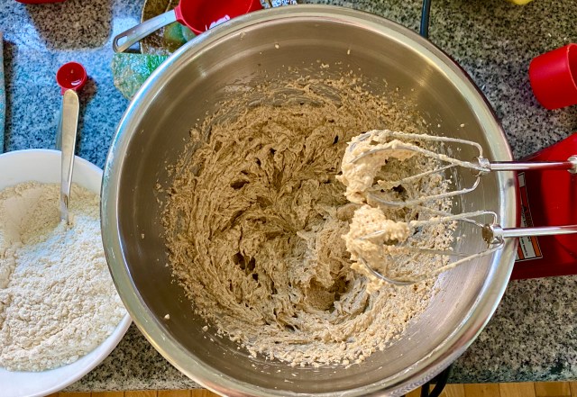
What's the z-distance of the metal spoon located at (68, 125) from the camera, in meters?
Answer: about 0.555 m
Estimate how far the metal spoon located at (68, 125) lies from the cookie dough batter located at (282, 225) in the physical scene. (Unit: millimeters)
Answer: about 175 mm
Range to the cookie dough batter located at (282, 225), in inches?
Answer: about 22.1 in
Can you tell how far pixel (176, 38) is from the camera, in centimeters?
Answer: about 57.3 cm
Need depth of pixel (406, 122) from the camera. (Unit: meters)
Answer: about 0.511 m
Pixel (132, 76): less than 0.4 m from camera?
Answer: no
